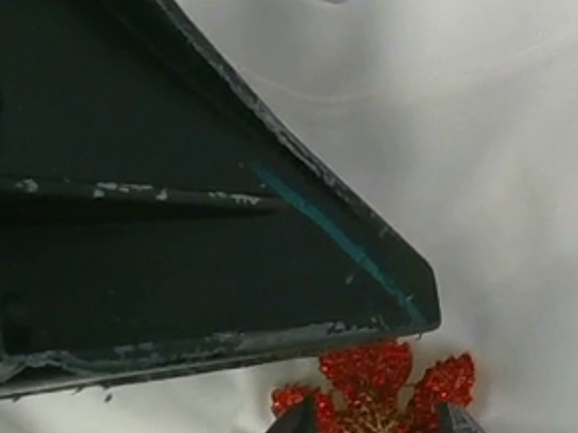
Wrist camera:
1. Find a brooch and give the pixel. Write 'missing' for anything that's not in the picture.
(384, 425)
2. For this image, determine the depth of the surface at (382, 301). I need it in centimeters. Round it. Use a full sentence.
The estimated depth of the surface at (382, 301) from the camera is 13 centimeters.
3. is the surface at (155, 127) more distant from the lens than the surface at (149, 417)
no
